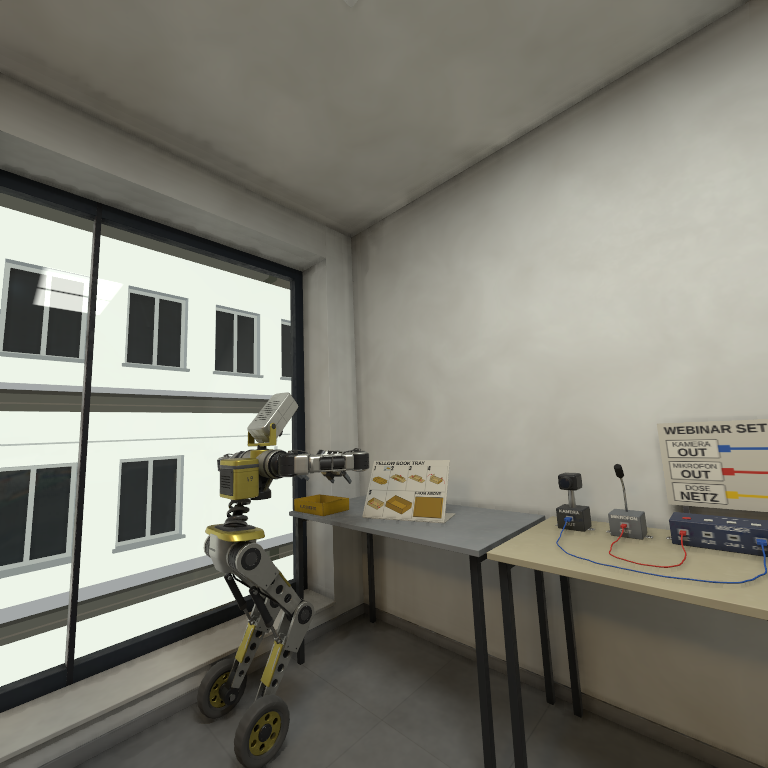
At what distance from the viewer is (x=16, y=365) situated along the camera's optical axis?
543.1 cm

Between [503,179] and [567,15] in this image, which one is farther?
[503,179]

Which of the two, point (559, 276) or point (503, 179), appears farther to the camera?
point (503, 179)

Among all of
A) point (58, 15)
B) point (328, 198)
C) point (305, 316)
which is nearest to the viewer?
point (58, 15)

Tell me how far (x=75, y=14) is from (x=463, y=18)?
138.4 centimetres

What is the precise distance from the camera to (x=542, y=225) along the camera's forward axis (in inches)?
71.09

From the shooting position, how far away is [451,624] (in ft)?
6.58

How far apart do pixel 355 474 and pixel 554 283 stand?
5.629 ft

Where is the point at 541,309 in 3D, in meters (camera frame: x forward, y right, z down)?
(1.782, 0.769, -0.364)

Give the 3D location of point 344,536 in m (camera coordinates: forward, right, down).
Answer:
(2.426, -0.263, 1.014)

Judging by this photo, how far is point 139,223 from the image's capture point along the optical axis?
6.655 ft

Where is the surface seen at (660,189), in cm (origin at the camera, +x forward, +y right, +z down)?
(148.3, 112.4, -79.1)

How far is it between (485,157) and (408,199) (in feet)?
1.76

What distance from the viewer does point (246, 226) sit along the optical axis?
7.168 ft

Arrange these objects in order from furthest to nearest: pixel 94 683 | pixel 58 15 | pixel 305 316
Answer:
pixel 305 316
pixel 94 683
pixel 58 15

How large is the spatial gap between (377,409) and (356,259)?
45.62 inches

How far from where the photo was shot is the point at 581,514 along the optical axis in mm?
1411

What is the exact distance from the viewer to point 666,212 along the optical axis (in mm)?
1465

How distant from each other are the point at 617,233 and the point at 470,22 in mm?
1005

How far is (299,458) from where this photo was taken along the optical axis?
4.970 ft

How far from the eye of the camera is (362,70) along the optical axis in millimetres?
1530

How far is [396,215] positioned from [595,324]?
152.0 centimetres

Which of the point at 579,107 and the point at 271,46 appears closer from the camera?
the point at 271,46
